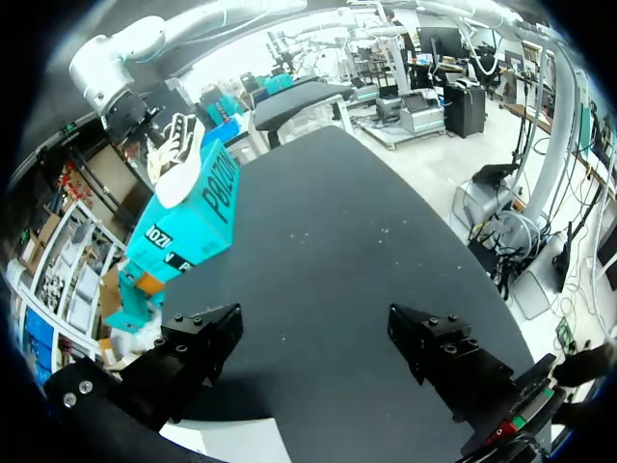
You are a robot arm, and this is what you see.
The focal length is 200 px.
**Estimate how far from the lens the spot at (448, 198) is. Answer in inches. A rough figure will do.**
About 45 inches

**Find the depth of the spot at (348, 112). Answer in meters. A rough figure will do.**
About 2.61 meters

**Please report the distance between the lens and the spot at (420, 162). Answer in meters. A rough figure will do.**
About 1.46 meters

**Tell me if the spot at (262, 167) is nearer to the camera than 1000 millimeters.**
Yep

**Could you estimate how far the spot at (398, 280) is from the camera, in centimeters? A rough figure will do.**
About 28 centimeters

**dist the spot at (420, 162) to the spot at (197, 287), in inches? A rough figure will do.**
About 68 inches

